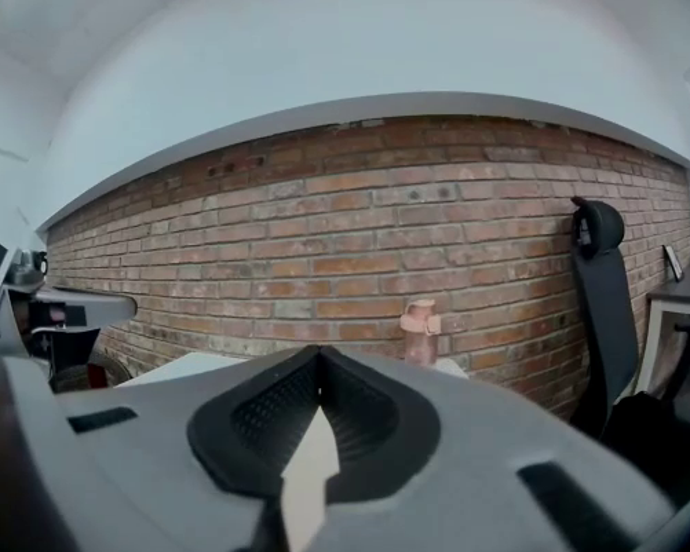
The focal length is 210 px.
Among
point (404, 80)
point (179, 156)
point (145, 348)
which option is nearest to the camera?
point (404, 80)

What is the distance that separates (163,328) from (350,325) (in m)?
0.69

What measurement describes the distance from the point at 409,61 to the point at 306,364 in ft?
2.24

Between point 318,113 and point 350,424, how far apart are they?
60.1 cm

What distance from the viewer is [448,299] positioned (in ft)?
1.73

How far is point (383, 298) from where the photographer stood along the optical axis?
0.54 meters

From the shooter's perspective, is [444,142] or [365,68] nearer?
[365,68]

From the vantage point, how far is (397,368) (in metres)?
0.09

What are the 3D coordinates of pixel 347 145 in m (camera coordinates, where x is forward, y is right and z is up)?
(0.529, 0.015, 0.376)

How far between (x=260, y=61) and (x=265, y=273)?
2.180 ft

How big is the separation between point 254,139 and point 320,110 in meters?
0.27

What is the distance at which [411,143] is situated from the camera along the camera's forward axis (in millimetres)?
514

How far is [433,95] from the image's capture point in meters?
0.39

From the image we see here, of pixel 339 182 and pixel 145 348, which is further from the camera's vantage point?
pixel 145 348

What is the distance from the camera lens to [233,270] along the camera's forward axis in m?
0.57

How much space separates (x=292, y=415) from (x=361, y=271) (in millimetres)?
468

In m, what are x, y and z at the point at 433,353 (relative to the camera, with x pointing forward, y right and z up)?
(0.432, 0.189, -0.168)

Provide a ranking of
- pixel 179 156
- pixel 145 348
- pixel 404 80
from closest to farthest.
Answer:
pixel 404 80
pixel 179 156
pixel 145 348

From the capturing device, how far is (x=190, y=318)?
593mm

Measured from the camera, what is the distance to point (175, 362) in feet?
1.63

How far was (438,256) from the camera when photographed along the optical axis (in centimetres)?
52.6

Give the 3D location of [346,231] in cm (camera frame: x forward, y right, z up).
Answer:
(54.3, 0.5, 11.7)
